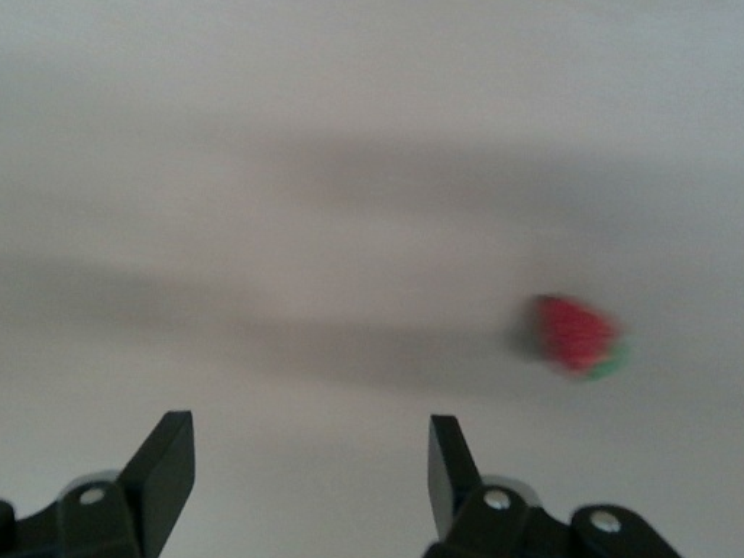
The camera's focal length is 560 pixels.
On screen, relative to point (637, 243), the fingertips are lower.
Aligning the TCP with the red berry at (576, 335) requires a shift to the right.
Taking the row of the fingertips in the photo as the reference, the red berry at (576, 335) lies above it.
